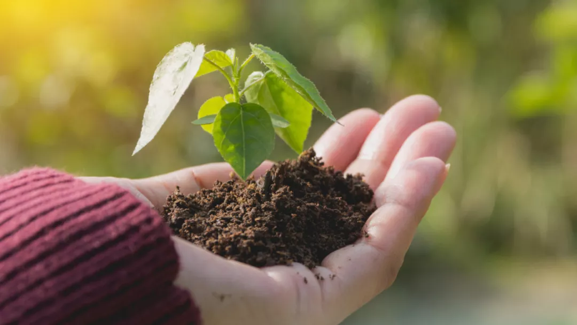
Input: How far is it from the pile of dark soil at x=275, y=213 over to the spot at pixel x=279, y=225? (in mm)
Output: 5 millimetres
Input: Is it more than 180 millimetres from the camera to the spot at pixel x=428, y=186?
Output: Yes
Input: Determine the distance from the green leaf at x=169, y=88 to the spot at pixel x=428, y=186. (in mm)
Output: 133 millimetres
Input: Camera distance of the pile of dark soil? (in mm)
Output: 292 millimetres
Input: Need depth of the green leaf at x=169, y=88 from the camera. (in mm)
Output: 274 millimetres
